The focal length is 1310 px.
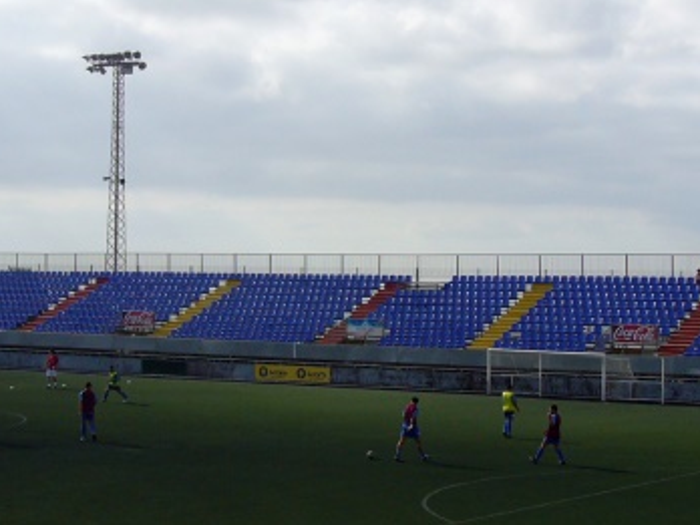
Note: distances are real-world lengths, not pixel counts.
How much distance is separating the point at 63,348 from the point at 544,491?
53.1 meters

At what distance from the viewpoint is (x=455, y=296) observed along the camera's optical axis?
242ft

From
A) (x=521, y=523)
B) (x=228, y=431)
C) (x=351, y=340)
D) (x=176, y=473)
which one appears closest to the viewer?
(x=521, y=523)

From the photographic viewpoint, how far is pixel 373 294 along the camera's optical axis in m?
76.7

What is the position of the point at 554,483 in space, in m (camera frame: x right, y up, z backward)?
(4.75, -5.15, -30.47)

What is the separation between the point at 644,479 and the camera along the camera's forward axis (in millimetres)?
31155

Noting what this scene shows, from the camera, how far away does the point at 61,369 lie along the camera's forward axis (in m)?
72.2

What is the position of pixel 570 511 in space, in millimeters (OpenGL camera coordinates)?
(4441, -5030, -26401)

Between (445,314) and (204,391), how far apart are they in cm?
1818

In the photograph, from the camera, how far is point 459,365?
210ft

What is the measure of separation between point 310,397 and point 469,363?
36.0ft

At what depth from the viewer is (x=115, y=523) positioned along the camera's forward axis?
24.7 meters

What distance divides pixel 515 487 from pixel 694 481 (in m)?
4.48

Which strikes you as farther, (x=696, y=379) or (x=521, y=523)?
(x=696, y=379)

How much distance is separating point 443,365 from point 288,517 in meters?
39.8

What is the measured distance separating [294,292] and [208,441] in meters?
41.6

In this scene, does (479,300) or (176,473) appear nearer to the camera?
(176,473)

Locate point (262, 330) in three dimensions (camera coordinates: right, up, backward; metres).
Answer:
(-5.03, -3.94, -75.67)

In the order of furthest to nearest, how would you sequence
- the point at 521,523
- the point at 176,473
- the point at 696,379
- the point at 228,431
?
the point at 696,379 > the point at 228,431 > the point at 176,473 > the point at 521,523

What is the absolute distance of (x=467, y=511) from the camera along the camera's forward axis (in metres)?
26.3

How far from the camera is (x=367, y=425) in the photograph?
43.5 meters

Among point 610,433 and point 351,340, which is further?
point 351,340

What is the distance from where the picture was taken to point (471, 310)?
71.7m
